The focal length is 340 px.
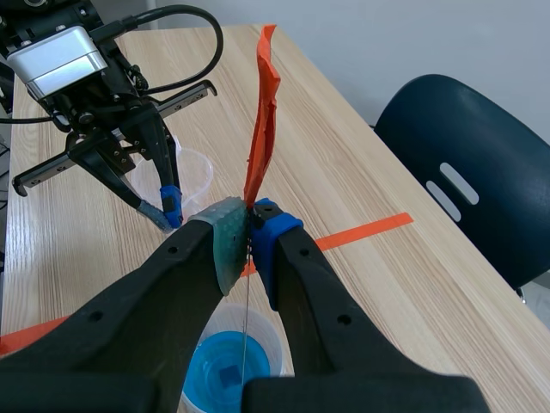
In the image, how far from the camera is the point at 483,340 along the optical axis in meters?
0.412

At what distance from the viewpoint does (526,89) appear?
89.5 cm

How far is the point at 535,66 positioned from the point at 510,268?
0.604 m

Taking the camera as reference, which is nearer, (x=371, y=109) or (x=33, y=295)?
(x=33, y=295)

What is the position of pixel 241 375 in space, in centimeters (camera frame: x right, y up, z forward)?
(-3.7, -16.1, 31.4)

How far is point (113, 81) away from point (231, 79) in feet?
1.558

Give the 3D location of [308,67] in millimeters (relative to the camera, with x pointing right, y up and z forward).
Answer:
(67, 323, 790)

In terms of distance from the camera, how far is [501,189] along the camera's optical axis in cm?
57.8

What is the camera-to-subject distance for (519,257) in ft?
1.809

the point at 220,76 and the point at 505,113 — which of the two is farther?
the point at 220,76

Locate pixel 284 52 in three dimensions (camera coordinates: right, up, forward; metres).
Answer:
(0.011, 0.375, 0.822)

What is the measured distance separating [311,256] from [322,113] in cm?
62.8

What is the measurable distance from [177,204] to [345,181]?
1.044 ft

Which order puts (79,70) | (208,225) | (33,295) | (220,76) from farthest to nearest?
(220,76) → (33,295) → (79,70) → (208,225)

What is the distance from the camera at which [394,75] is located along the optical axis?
1.045 meters

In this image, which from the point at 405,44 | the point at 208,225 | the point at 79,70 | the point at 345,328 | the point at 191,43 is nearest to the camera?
the point at 345,328

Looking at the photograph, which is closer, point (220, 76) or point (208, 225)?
point (208, 225)

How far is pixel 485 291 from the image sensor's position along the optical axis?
45.7cm

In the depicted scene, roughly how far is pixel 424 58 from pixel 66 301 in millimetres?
1042

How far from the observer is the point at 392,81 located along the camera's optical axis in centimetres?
106.2

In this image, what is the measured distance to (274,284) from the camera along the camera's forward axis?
0.104 metres

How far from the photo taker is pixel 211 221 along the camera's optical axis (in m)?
0.102

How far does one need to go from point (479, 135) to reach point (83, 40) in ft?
2.077
